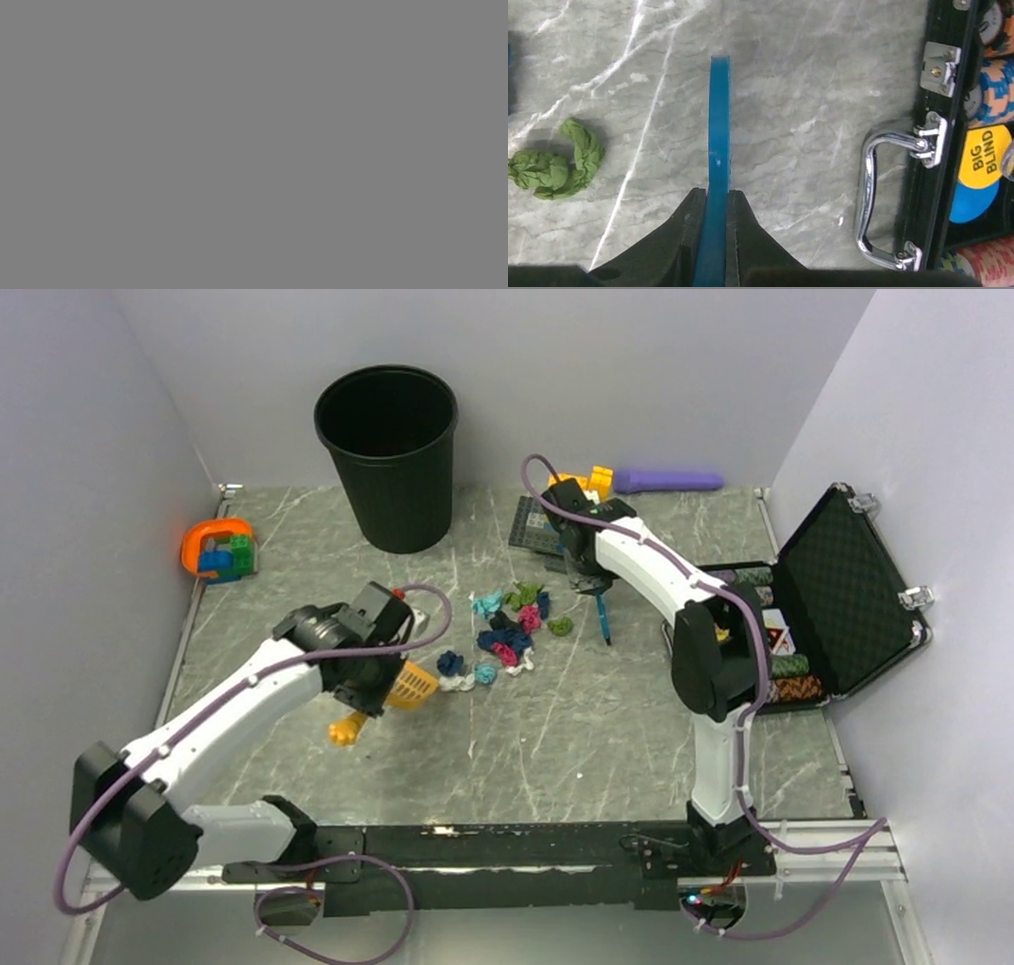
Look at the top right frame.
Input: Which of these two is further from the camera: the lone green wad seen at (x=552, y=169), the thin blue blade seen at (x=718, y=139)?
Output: The lone green wad.
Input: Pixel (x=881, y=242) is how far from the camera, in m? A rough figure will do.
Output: About 0.32 m.
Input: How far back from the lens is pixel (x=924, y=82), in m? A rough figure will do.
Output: About 0.25 m.
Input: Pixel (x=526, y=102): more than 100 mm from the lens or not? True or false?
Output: True.
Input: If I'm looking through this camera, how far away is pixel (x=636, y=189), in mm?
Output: About 235 mm.
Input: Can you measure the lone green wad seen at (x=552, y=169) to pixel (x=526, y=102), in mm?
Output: About 37 mm.
